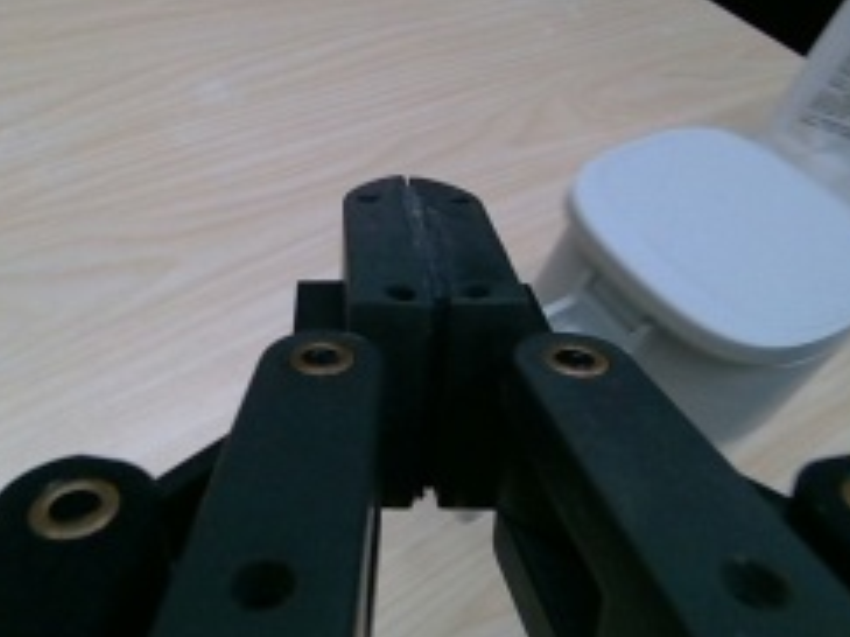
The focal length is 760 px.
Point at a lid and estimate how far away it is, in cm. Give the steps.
Pixel: (736, 250)
Opposite edges: (609, 151), (841, 332)
Span in pixels = sqrt((841 - 609)^2 + (332 - 151)^2) = 294 px
True span ≈ 7.2 cm
Depth = focal length * true span / span in pixels = 760 * 7.2 / 294 = 18.6 cm
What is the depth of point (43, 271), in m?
0.290
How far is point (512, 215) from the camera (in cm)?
36.7
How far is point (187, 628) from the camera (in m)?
0.047
